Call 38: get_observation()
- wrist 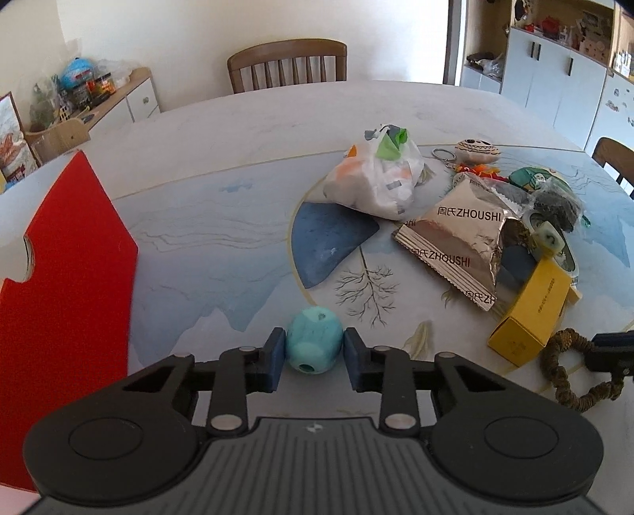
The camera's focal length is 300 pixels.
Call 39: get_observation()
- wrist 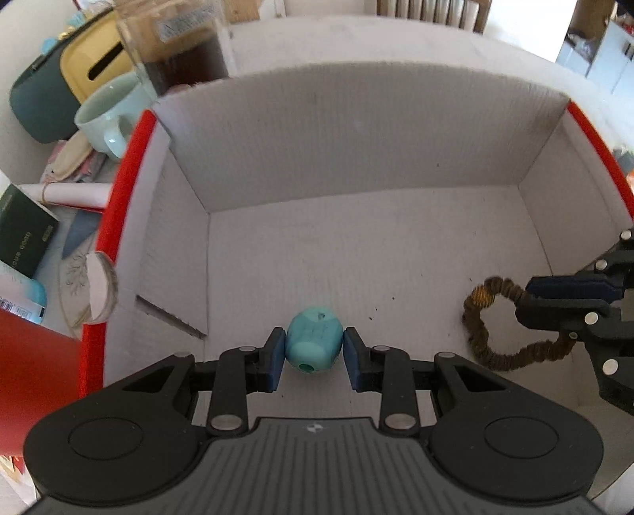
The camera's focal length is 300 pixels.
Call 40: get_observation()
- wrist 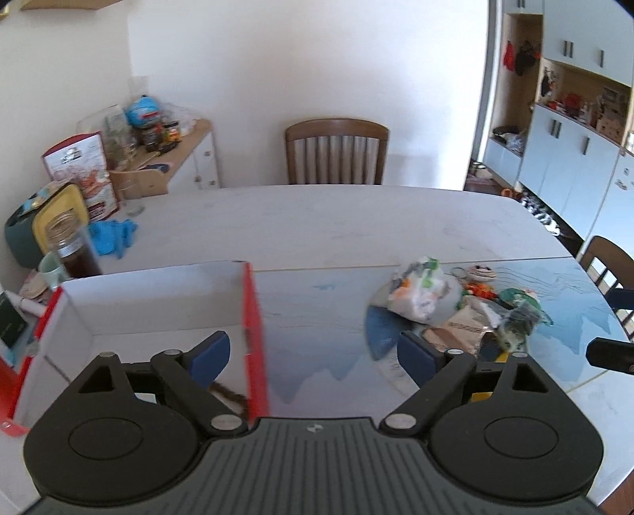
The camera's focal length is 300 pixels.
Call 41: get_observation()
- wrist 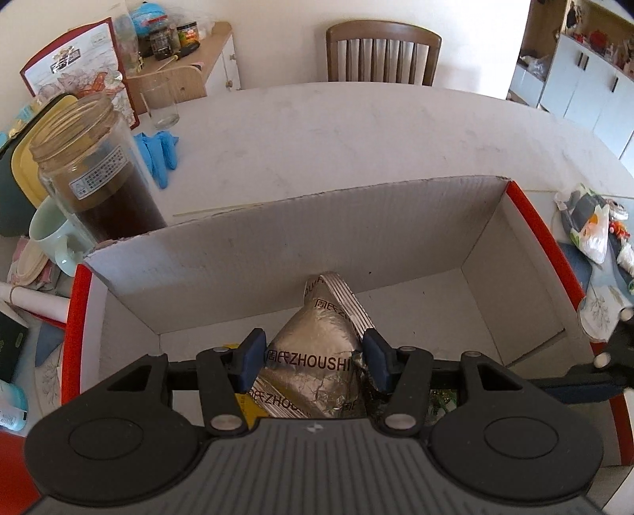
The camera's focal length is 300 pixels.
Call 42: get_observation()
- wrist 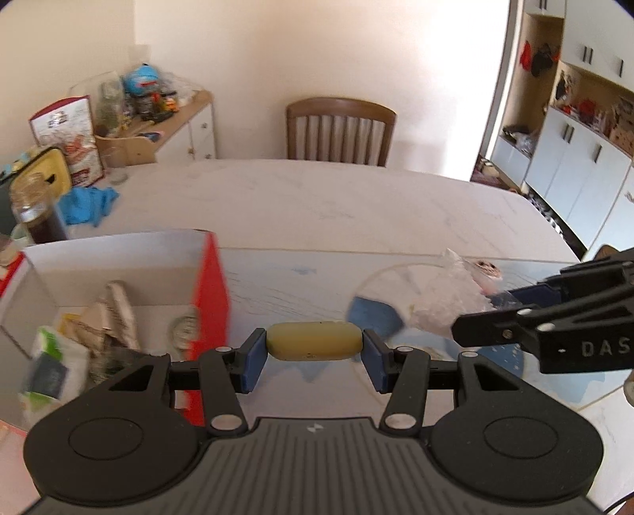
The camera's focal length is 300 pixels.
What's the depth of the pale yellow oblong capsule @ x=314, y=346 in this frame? 132 millimetres
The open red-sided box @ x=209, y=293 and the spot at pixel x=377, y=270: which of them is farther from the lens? The spot at pixel x=377, y=270
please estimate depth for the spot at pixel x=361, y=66 1024 millimetres
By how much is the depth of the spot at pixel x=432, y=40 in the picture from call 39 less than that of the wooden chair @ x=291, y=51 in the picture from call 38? 541 millimetres
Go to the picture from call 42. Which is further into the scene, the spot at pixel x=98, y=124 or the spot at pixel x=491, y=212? The spot at pixel x=98, y=124
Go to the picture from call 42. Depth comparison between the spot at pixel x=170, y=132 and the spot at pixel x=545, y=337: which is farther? The spot at pixel x=170, y=132
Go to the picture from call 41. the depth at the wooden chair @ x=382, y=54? 904 millimetres
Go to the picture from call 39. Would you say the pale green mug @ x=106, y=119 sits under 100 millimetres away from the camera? No
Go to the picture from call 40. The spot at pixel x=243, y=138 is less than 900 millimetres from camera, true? No
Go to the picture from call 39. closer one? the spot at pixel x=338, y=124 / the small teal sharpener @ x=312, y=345 The small teal sharpener @ x=312, y=345
